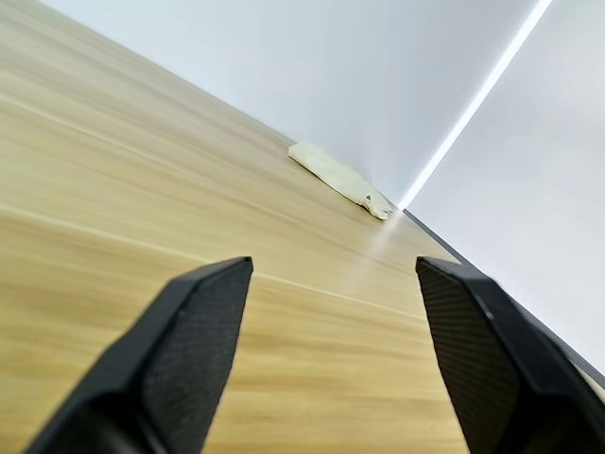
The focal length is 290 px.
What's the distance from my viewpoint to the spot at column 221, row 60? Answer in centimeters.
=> 54.1 centimeters
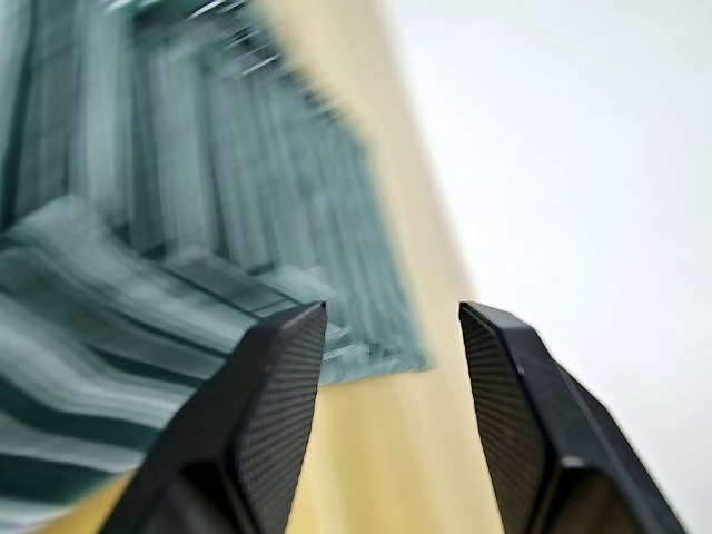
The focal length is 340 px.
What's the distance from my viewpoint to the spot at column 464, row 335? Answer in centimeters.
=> 9.3 centimeters
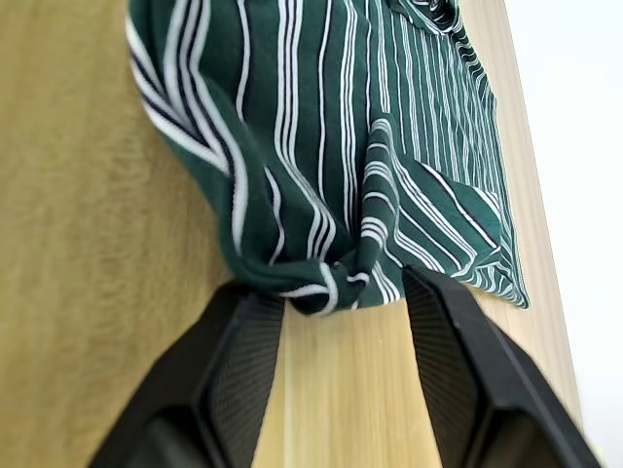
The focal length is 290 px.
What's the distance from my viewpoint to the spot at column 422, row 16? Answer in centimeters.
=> 25.1 centimeters
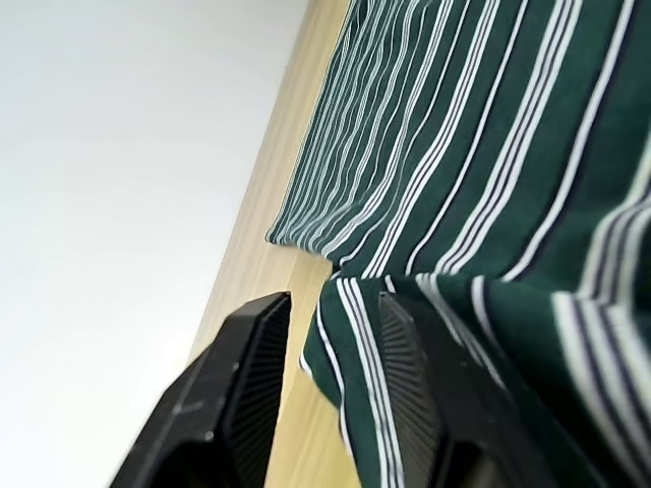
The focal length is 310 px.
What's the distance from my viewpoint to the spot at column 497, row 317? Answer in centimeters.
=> 8.5 centimeters
